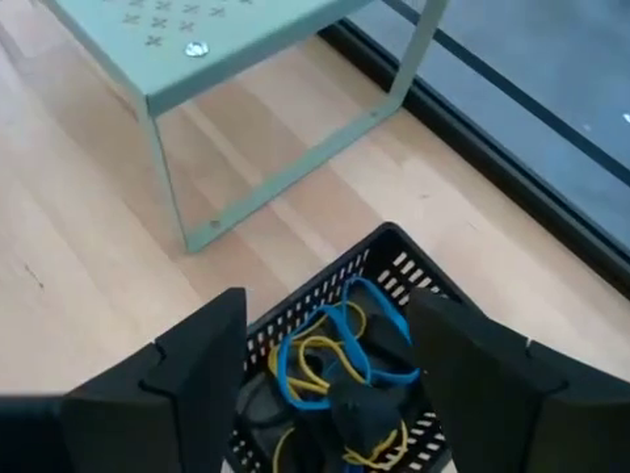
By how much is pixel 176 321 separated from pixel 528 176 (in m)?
0.29

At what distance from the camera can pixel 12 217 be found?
0.28 meters

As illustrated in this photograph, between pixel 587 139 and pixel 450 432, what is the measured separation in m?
1.47

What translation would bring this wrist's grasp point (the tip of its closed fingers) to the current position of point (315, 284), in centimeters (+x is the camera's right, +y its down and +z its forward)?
(-0.5, 0.9, 13.0)

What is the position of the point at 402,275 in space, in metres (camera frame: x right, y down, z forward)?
(0.055, 0.025, 0.277)

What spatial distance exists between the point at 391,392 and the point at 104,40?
0.779 ft

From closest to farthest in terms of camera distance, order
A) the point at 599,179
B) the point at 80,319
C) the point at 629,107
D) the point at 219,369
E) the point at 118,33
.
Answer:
1. the point at 219,369
2. the point at 118,33
3. the point at 80,319
4. the point at 599,179
5. the point at 629,107

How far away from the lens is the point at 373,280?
291 mm

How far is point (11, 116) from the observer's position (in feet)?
1.03

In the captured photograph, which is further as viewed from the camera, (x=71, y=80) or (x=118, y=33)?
(x=71, y=80)

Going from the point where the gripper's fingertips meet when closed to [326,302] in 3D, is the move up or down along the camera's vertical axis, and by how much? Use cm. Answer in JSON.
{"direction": "down", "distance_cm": 2.4}

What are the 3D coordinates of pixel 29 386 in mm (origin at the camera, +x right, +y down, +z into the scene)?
(-167, 88, 239)

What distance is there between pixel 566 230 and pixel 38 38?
1.524 ft

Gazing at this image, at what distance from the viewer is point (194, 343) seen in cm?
7.2

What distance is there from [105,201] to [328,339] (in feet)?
0.61

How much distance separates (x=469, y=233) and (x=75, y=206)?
11.54 inches

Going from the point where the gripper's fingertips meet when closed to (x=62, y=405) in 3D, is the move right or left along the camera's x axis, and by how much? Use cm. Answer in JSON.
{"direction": "left", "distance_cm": 2.5}

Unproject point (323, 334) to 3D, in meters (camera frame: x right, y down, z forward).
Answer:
(0.005, 0.062, 0.271)

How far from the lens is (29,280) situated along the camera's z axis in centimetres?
26.5

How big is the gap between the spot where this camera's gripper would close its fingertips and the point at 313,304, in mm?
152

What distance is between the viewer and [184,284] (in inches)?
11.09

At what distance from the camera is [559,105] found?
134.5 centimetres

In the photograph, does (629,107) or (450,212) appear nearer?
(450,212)

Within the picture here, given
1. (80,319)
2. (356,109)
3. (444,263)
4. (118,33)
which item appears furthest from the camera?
(356,109)

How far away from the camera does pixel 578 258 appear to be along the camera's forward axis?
34.5 centimetres

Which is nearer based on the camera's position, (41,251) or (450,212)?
(41,251)

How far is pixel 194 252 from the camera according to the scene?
293 mm
